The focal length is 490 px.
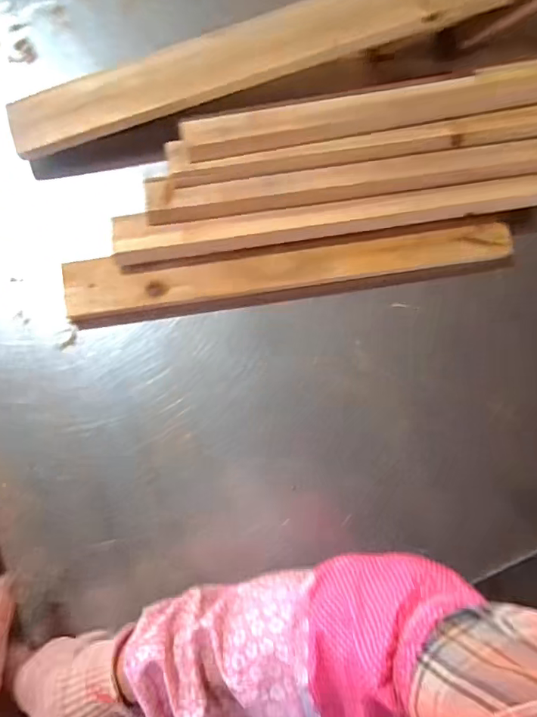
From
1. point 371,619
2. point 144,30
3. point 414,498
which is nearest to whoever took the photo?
point 371,619

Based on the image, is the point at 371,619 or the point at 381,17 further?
the point at 381,17

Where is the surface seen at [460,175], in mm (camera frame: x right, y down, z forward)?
(211, -202, 554)

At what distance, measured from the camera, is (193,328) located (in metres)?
0.525

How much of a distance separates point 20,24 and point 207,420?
0.505 metres

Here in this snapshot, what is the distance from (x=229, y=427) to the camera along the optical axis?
510 mm

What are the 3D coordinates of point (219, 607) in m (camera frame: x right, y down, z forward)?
(-0.035, 0.176, 0.340)

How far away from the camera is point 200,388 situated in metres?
0.517

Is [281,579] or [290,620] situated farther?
[281,579]

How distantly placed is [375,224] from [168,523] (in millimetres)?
388

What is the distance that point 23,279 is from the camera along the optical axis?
512 mm

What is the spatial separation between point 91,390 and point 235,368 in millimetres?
153

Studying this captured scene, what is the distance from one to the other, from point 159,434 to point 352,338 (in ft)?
0.762

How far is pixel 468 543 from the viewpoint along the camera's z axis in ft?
1.698

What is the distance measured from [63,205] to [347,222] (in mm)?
314

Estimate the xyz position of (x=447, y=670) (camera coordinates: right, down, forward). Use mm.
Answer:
(87, 152, 240)

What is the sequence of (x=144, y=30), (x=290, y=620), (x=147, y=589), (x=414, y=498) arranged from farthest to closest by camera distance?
(x=144, y=30) → (x=414, y=498) → (x=147, y=589) → (x=290, y=620)

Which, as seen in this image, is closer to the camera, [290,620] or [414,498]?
[290,620]

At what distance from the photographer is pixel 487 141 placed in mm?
553

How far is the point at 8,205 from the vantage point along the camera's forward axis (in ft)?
1.718

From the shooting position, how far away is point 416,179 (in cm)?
54.6

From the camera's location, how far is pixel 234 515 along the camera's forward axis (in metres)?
0.489
